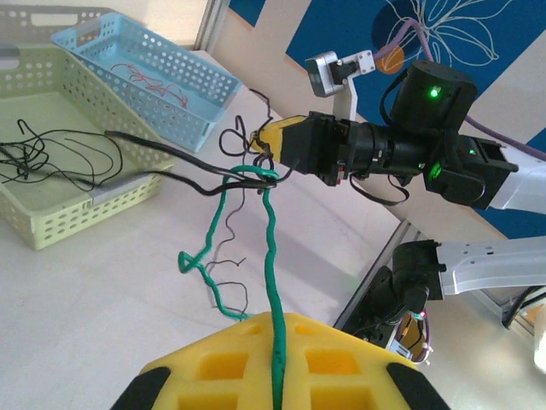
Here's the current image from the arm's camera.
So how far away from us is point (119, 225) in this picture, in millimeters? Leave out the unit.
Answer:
462
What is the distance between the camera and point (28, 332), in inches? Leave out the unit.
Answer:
13.3
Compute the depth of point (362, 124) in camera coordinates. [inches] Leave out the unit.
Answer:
14.2
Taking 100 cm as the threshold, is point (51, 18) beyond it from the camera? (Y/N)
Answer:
N
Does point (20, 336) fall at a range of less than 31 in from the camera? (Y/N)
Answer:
Y
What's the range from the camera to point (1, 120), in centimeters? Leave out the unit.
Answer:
48.2
